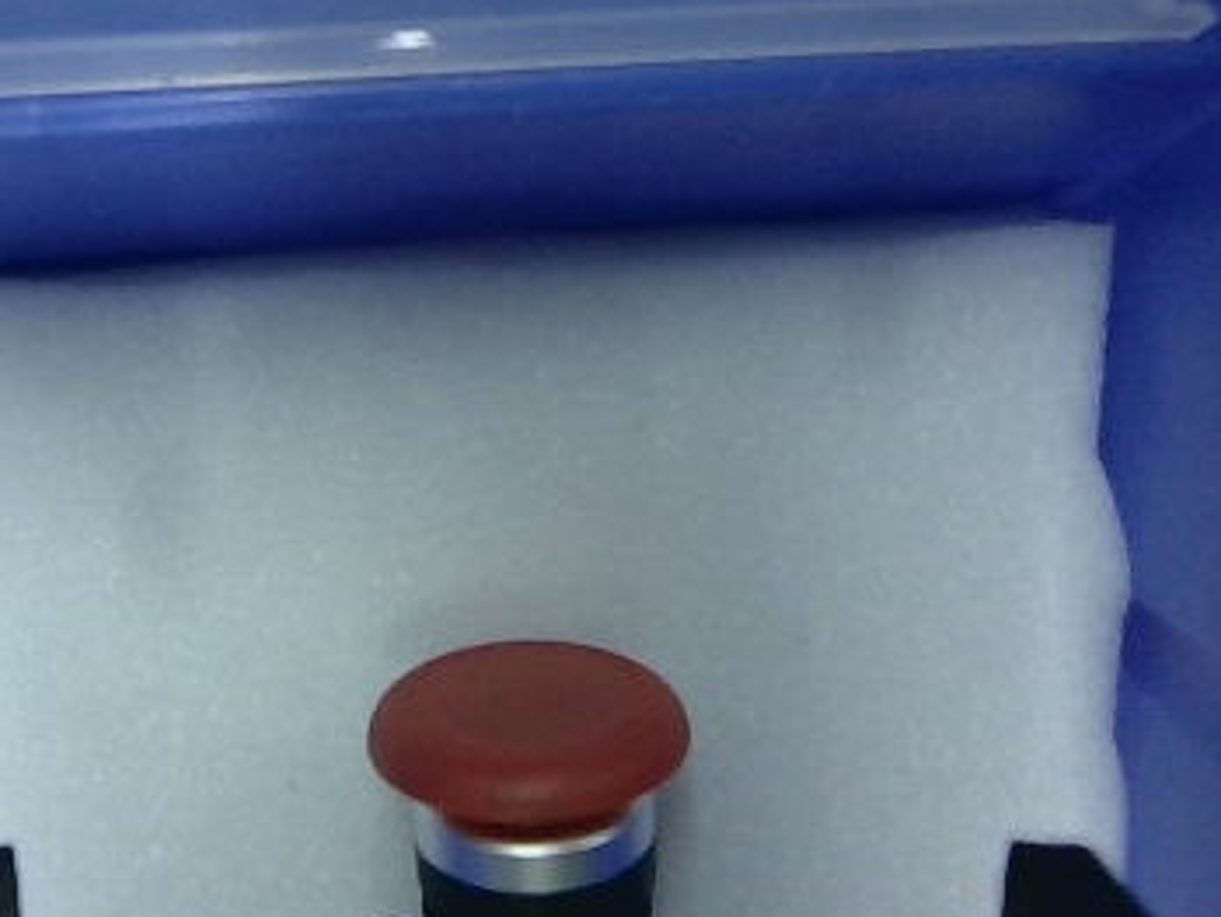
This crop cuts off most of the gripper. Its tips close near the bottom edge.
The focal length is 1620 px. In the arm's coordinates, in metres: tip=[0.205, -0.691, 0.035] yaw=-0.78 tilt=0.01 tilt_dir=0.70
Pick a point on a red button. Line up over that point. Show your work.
Red button: pixel (518, 737)
Where the gripper would land: (514, 805)
Offset right in the picture: about 0.000 m
Offset up in the picture: about 0.006 m
Picture right, in the arm's axes = (cos(yaw), sin(yaw)) = (cos(-0.78), sin(-0.78)) = (0.711, -0.703)
Picture up, in the arm's axes = (-sin(yaw), cos(yaw)) = (0.703, 0.711)
Move = offset right * picture right + offset up * picture up = 0.000 * (0.711, -0.703) + 0.006 * (0.703, 0.711) = (0.004, 0.004) m
Target = tip + move = (0.205, -0.691) + (0.004, 0.004) = (0.209, -0.687) m
Length of the move = sqrt(0.004^2 + 0.004^2) = 0.006 m
Already lined up (within 0.02 m)? 0.006 < 0.02, so yes
